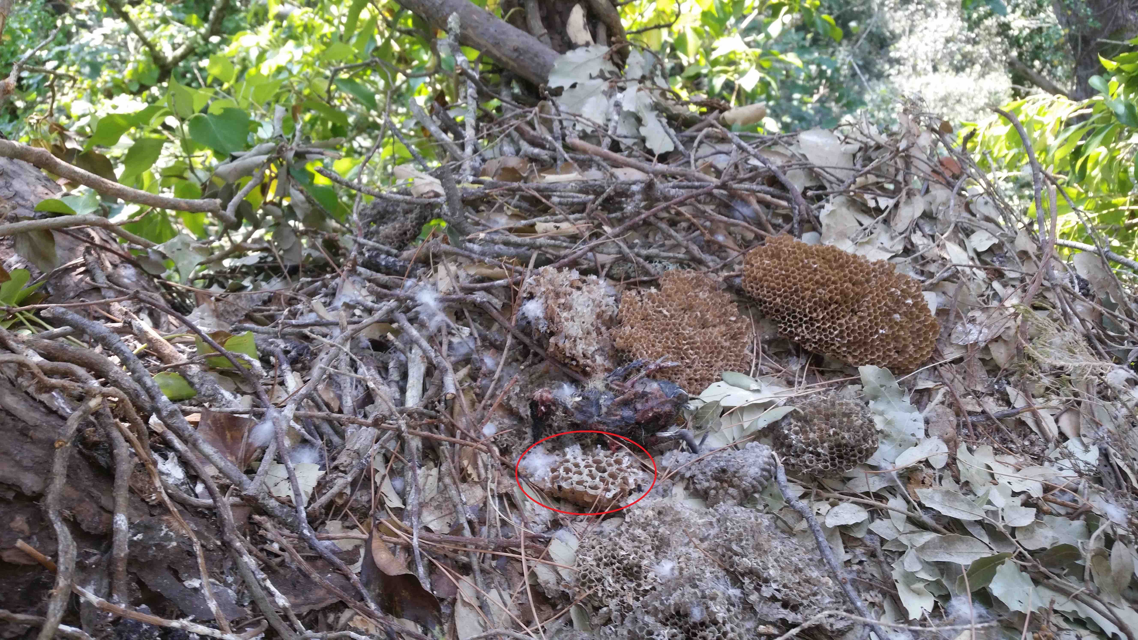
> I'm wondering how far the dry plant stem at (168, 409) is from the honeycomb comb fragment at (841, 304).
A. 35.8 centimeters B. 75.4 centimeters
A. 35.8 centimeters
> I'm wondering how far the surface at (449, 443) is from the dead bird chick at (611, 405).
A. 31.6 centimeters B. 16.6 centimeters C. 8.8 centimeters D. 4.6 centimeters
C. 8.8 centimeters
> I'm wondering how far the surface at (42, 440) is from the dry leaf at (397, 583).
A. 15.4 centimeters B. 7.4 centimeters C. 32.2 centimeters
A. 15.4 centimeters
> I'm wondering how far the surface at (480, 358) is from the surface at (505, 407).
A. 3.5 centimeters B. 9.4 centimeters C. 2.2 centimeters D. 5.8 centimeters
A. 3.5 centimeters
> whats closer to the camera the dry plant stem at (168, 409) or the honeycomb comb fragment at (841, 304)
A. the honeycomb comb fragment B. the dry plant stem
B. the dry plant stem
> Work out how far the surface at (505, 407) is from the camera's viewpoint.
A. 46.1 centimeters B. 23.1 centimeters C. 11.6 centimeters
A. 46.1 centimeters
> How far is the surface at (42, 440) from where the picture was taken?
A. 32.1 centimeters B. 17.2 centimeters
A. 32.1 centimeters
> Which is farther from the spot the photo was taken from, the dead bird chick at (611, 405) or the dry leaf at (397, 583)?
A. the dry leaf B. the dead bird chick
B. the dead bird chick
